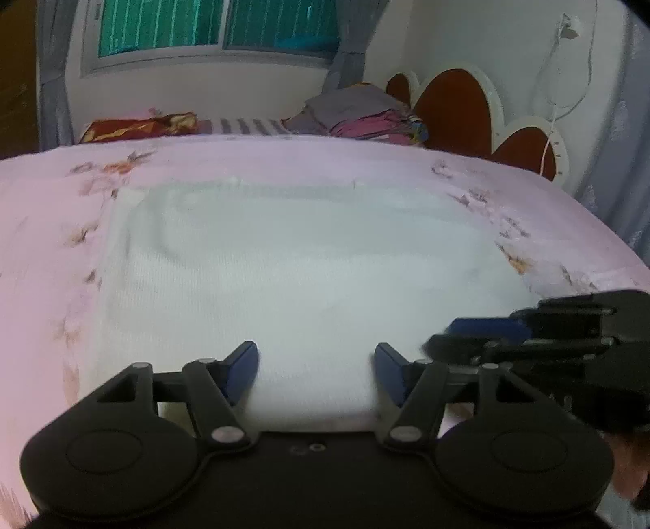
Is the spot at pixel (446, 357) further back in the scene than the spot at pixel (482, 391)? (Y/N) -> Y.
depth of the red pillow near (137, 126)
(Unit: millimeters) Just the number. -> 1025
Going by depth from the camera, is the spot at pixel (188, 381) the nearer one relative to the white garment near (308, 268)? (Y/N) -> Y.
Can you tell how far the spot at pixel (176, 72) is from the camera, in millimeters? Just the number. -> 1309
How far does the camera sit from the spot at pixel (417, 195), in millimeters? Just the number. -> 392
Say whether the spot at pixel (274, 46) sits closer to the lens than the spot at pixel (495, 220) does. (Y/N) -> N.
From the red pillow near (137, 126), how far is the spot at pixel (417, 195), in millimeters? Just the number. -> 1243
